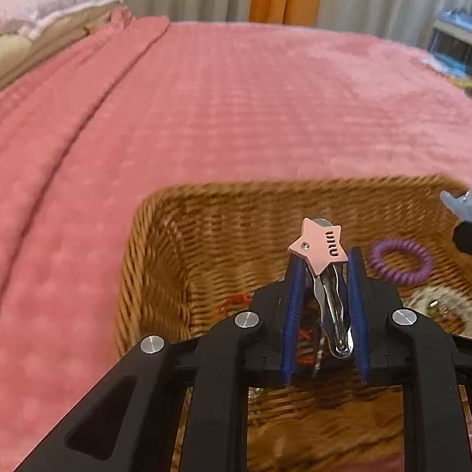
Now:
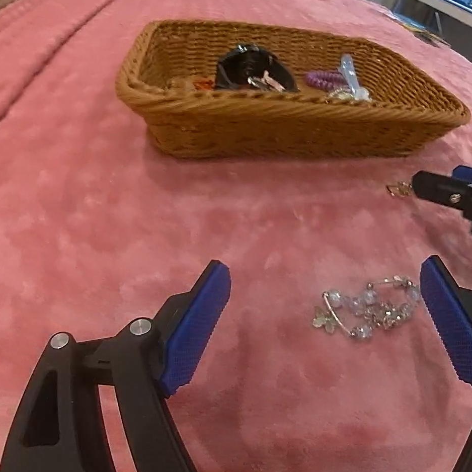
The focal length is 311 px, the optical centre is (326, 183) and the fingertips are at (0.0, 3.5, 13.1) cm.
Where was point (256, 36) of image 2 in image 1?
[300, 202]
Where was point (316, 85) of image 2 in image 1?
[385, 278]
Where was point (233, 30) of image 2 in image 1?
[266, 199]
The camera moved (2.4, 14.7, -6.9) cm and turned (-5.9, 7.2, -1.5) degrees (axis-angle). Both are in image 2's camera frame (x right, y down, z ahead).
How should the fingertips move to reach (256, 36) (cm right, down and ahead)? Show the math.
Match in image 1: (300, 202)
Lens distortion: too large to triangulate
Depth by eye: about 30.0 cm
Right of the camera: about -7.5 cm
Down from the camera: about -15.7 cm
Offset = (right, down, depth) - fingertips = (-7.5, -15.7, 30.0) - (0.0, 3.5, 13.1) = (-7.5, -19.2, 16.9) cm
Would the fingertips close on that exact spot? no
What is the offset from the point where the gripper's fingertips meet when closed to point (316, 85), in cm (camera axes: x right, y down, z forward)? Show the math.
Match in image 1: (385, 278)
Lens distortion: small
Corrected for the turn = (385, 278) rotated by (5.9, -7.2, 1.5) degrees = (342, 244)
Disparity in y = 244 - 85 = 159 px
Pixels from centre = 244 - 183 = 61 px
Depth = (focal length * move down - pixels from centre * move ahead) / disparity = (311 * 14.7 - 61 * (-6.9)) / 159 = (4571.7 - (-420.9)) / 159 = 4992.6 / 159 = 31.4 cm
Right of the camera: about -1.1 cm
Down from the camera: about -10.3 cm
Offset = (right, down, depth) - fingertips = (-1.1, -10.3, 31.4) - (0.0, 3.5, 13.1) = (-1.1, -13.8, 18.3) cm
Would the fingertips close on that exact spot? no
